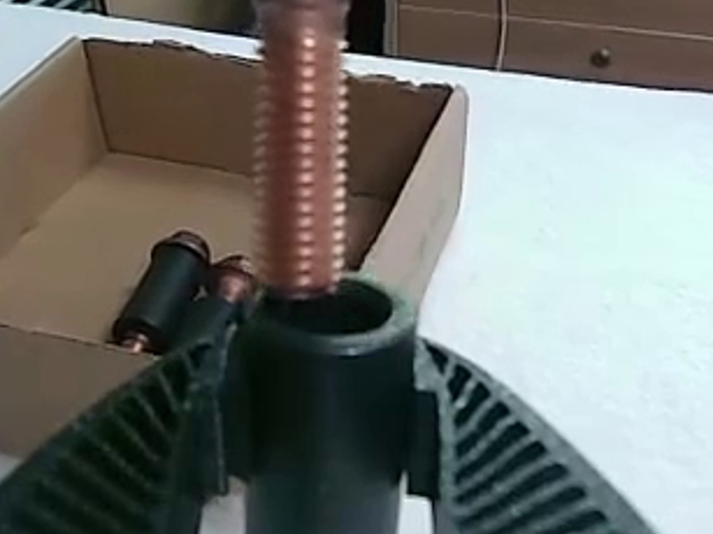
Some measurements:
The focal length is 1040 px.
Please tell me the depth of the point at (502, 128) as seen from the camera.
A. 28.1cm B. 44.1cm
B
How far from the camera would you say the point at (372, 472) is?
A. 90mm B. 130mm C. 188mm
B
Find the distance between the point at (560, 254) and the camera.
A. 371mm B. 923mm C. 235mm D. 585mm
A
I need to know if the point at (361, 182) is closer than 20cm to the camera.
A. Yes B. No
B
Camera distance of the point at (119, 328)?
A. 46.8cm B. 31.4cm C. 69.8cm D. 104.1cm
B
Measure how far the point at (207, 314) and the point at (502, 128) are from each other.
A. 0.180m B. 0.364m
A
